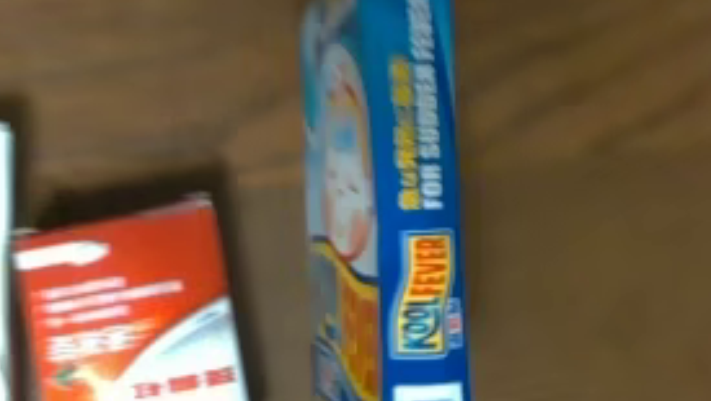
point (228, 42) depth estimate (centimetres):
32
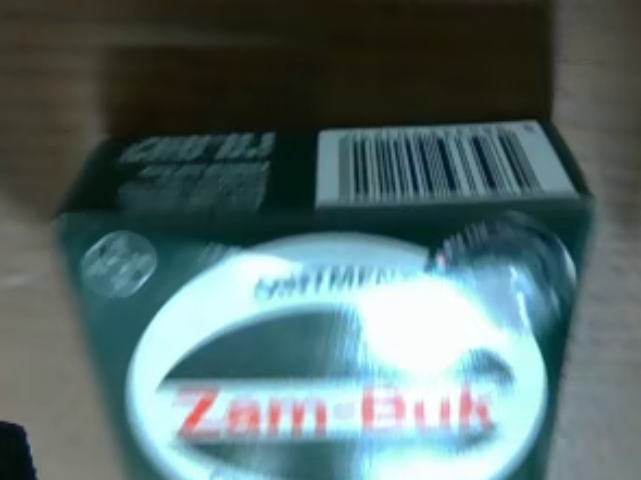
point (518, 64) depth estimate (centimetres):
9
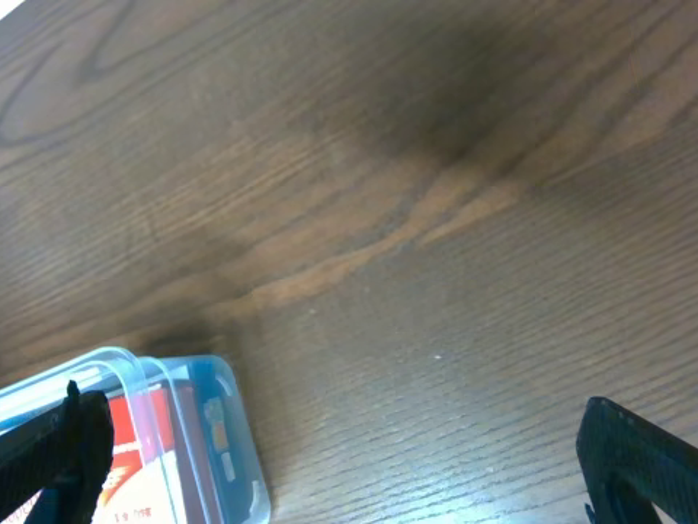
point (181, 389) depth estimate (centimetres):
26
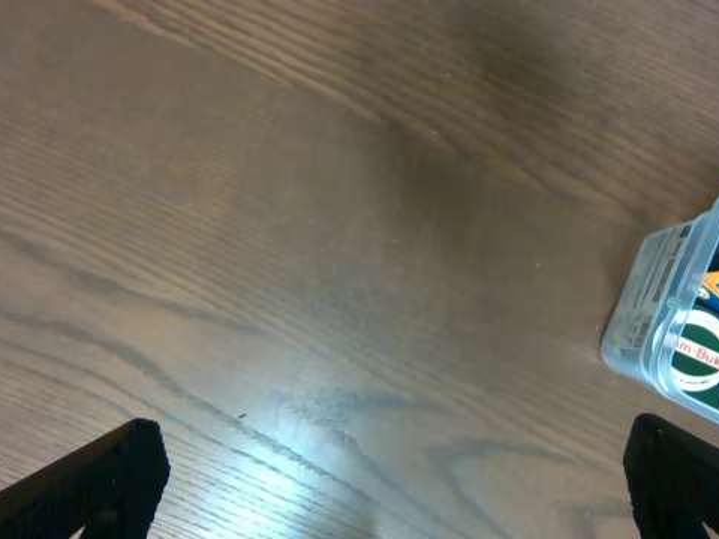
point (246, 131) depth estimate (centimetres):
38
